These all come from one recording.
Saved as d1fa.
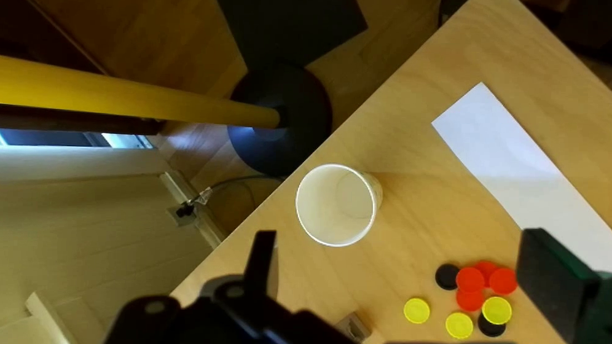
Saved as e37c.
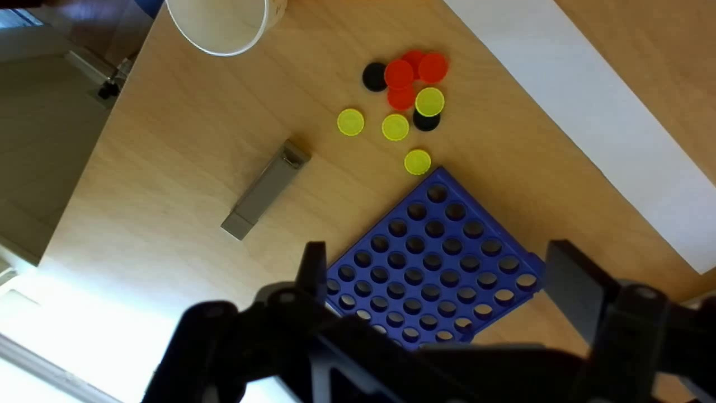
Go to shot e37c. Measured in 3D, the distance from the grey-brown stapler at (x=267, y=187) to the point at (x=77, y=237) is 0.36 metres.
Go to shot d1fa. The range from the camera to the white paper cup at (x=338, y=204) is 0.60 metres.
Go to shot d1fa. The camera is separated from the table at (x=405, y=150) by 0.57 metres.
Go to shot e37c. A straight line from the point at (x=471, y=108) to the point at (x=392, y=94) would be 0.09 metres long.
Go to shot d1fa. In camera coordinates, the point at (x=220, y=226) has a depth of 1.67 metres.
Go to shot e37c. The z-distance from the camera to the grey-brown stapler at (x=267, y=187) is 0.51 metres.
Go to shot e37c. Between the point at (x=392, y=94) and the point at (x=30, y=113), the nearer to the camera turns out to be the point at (x=392, y=94).
